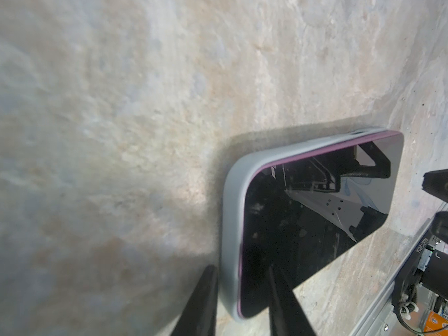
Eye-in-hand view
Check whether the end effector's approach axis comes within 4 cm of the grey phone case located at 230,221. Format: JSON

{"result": true}

